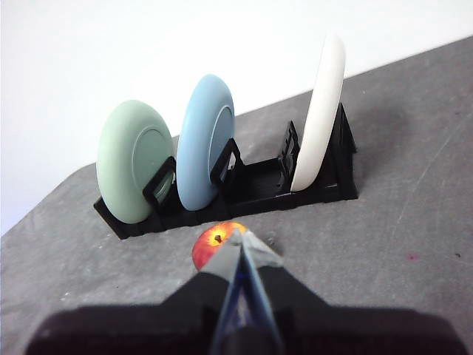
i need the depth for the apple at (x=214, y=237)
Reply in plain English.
Close to 35.9 centimeters.
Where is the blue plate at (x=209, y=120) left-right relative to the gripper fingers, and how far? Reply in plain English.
From here, 4.0 centimeters left.
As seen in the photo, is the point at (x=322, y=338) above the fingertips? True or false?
False.
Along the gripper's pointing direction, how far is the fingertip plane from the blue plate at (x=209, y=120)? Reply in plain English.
29.1 centimeters ahead.
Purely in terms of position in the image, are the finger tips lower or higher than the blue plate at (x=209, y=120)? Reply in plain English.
The finger tips are lower in the image.
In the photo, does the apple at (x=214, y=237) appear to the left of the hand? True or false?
true
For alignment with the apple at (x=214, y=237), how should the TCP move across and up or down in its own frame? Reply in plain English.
It's 2.9 centimeters left and 11.9 centimeters down.
